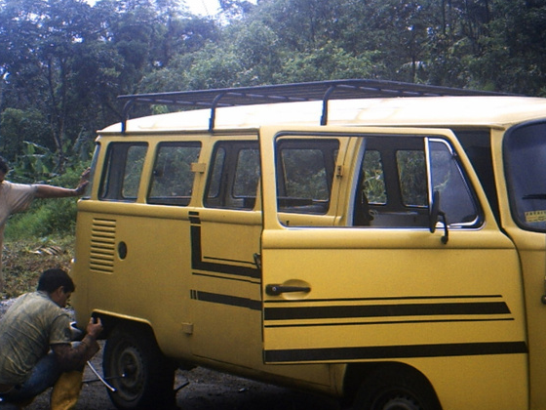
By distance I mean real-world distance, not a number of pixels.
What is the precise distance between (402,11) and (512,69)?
20.9 ft

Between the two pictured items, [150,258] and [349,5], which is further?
[349,5]

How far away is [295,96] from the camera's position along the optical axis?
20.6ft

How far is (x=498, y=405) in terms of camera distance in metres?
4.42

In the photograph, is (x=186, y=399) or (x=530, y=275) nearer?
(x=530, y=275)

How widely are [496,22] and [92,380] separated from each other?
11826 mm

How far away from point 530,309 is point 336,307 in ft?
3.19

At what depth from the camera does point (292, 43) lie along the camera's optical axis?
22840mm

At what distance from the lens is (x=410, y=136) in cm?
464

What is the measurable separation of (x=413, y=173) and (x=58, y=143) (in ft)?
92.1

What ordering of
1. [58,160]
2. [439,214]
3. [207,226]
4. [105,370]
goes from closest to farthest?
[439,214] → [207,226] → [105,370] → [58,160]

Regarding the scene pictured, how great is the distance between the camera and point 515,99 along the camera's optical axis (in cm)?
537

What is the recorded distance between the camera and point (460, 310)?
4.52 meters

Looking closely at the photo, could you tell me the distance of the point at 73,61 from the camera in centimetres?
3099

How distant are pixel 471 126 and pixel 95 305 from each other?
3613 mm

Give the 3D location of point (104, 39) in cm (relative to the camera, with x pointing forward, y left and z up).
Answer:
(3169, 600, 591)

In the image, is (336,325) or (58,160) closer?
(336,325)

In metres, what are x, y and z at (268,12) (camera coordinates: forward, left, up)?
(23.96, 0.12, 5.23)

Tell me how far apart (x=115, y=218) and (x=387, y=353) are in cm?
306

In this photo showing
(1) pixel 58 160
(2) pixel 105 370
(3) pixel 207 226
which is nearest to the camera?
(3) pixel 207 226

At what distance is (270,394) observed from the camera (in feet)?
25.0

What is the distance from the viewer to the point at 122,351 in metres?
7.01

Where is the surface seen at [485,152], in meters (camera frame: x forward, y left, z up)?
(4.75, -1.15, 0.28)
